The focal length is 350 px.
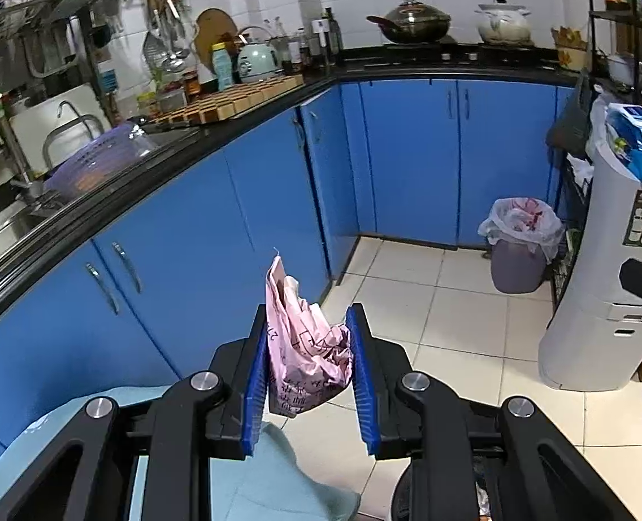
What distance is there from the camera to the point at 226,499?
0.29 m

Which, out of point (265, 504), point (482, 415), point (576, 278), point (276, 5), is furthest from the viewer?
point (276, 5)

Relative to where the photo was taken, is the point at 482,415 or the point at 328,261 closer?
the point at 482,415

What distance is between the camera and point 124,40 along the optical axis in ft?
2.92

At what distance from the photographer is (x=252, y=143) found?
83.8 centimetres

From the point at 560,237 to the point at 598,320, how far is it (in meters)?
0.46

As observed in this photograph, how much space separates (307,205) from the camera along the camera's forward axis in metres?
1.15

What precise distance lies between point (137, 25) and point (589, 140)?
5.236 feet

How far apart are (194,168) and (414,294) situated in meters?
0.97

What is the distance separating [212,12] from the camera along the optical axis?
120.4 centimetres

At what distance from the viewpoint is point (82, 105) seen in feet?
2.56

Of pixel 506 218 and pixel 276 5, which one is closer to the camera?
pixel 506 218

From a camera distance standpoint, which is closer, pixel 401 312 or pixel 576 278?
pixel 576 278

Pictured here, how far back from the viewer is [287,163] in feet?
3.30

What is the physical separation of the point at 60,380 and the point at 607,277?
111.9cm

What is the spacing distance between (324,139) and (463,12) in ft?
3.30

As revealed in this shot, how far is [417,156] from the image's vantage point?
1295 mm

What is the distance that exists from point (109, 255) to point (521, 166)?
1327 millimetres

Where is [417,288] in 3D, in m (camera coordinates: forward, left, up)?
(1.356, -0.386, -0.115)

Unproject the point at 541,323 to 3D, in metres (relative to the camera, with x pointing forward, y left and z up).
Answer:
(1.081, -0.807, -0.245)

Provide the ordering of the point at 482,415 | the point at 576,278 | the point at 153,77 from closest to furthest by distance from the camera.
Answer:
the point at 482,415 → the point at 576,278 → the point at 153,77

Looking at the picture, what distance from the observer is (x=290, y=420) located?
38.77 inches

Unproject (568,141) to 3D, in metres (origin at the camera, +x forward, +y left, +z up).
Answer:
(0.890, -0.825, 0.374)
